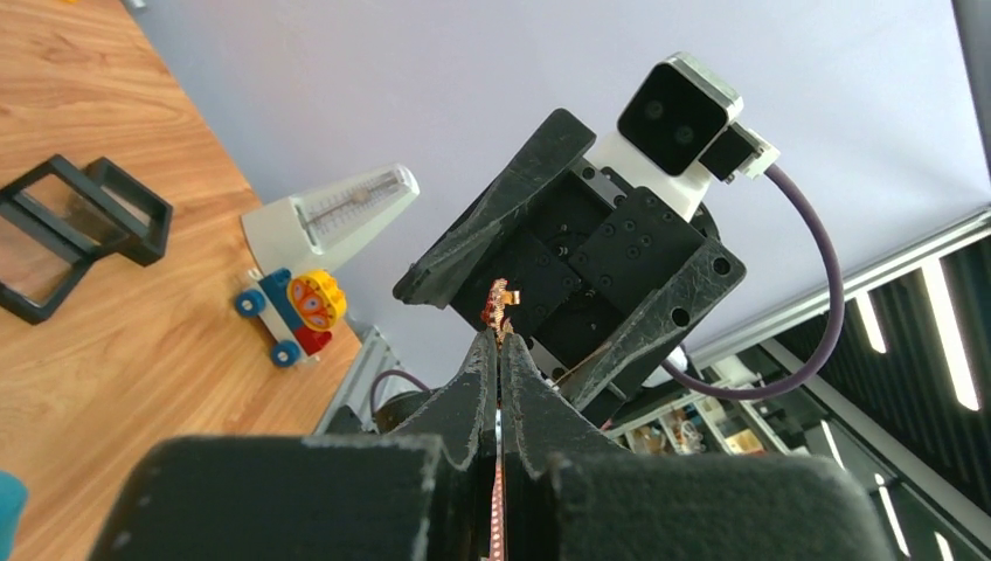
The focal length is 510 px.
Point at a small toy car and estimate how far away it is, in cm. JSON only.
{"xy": [300, 304], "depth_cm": 52.6}
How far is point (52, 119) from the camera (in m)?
0.415
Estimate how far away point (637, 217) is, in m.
0.230
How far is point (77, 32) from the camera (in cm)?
49.5
